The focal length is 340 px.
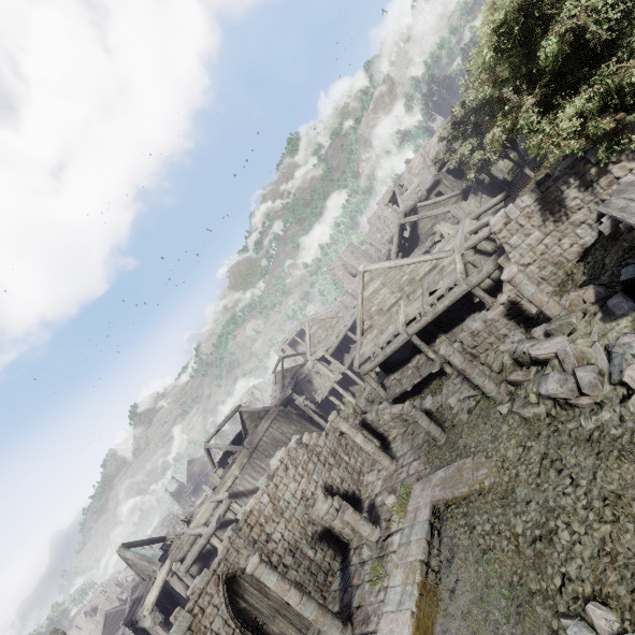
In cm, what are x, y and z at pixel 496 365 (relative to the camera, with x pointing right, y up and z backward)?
(690, -185, -1300)

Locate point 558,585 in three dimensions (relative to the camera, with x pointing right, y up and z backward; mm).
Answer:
(5151, -5703, -7286)

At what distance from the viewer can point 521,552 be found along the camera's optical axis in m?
8.43

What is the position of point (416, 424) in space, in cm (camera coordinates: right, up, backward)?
(524, -564, -1803)

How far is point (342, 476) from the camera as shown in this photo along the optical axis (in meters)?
18.0

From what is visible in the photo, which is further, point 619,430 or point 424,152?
point 424,152

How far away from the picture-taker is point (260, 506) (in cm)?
1511

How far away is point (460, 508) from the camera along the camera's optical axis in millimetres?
11151

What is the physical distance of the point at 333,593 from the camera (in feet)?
45.7

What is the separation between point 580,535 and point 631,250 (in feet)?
25.7

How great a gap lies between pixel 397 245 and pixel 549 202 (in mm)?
17179

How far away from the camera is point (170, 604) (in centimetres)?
2449

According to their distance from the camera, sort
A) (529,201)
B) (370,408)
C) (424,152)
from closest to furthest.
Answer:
(529,201) < (370,408) < (424,152)

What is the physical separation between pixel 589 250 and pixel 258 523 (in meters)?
16.3

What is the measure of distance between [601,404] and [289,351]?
182 feet

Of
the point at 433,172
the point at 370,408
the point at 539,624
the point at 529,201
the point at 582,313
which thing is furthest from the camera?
the point at 433,172

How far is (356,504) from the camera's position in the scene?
17414 millimetres

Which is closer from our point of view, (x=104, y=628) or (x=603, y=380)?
(x=603, y=380)

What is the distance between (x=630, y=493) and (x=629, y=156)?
9452 mm

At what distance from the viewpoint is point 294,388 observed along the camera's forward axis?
42285mm

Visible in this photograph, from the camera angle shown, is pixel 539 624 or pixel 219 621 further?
pixel 219 621

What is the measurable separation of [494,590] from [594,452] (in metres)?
4.17

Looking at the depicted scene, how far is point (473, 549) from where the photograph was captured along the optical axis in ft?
32.2
